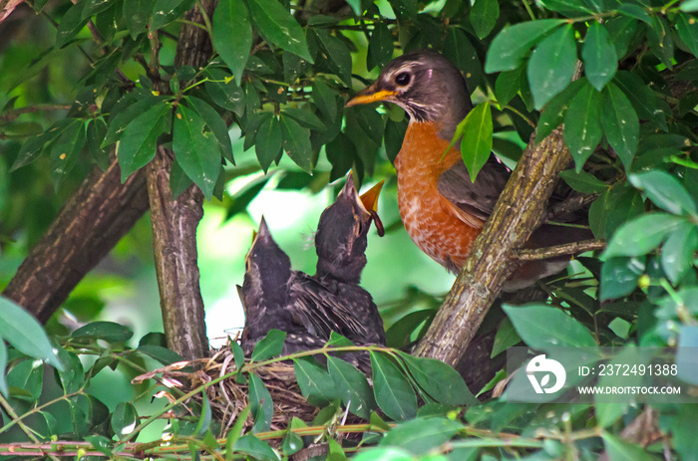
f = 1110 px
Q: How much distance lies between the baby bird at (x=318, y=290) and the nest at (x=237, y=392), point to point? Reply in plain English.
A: I'd say 10.9cm.
